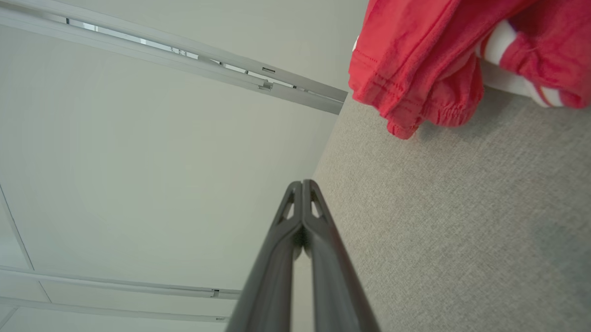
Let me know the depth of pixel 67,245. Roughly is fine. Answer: The depth is 88 cm.
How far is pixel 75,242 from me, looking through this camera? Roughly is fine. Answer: 88 cm or so.
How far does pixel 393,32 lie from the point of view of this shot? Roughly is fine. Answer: It's about 13 cm away.
